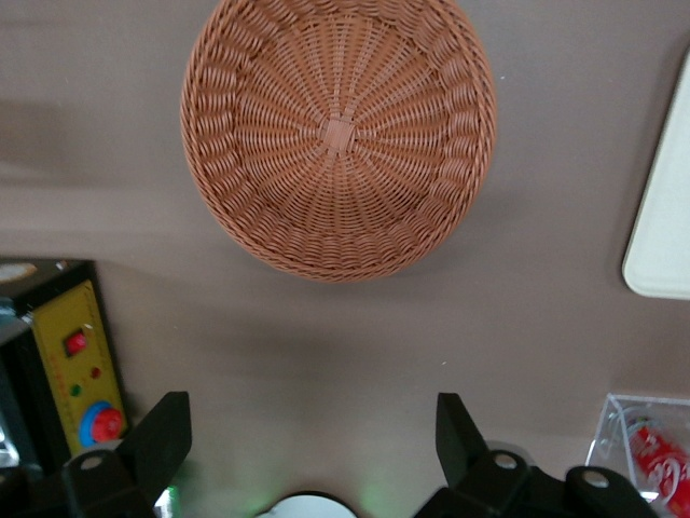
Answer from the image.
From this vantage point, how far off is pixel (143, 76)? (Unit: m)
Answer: 0.439m
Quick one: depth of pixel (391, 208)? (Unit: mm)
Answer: 446mm
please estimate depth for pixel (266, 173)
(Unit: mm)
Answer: 449mm
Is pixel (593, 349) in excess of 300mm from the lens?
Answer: yes
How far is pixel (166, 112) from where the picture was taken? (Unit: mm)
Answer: 450mm
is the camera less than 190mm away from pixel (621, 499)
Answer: yes
